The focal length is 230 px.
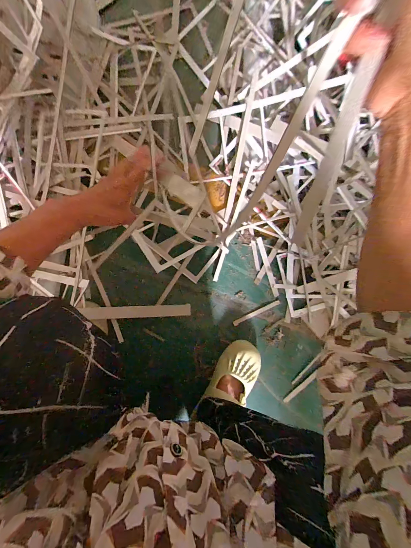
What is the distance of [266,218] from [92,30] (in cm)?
54.5

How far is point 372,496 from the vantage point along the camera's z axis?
0.475 feet

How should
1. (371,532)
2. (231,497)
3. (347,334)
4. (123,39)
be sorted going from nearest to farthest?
(371,532) < (231,497) < (347,334) < (123,39)

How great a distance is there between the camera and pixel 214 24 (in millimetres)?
553

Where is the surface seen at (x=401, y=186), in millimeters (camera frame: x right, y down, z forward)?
(155, -70, 183)

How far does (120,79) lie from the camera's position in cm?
52.4

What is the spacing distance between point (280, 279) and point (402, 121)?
0.432m

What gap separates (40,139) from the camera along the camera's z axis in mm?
464

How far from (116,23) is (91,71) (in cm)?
15.4

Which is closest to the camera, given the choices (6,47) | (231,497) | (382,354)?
(231,497)

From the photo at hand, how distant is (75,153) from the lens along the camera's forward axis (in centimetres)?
48.9

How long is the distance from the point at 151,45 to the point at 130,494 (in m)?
0.783

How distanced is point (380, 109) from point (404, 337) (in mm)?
185

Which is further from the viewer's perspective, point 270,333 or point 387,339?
point 270,333

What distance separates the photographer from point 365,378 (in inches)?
8.43

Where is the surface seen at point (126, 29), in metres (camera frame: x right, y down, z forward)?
(-0.181, -0.558, 0.527)

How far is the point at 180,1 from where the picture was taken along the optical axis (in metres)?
0.547

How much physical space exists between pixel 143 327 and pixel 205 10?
0.763m

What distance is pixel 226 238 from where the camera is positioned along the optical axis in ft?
1.817

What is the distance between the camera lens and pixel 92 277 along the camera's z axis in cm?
50.2

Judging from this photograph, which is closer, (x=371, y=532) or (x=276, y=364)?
(x=371, y=532)

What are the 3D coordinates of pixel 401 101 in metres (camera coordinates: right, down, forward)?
(0.138, -0.121, 0.163)

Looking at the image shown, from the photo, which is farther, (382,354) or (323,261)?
(323,261)
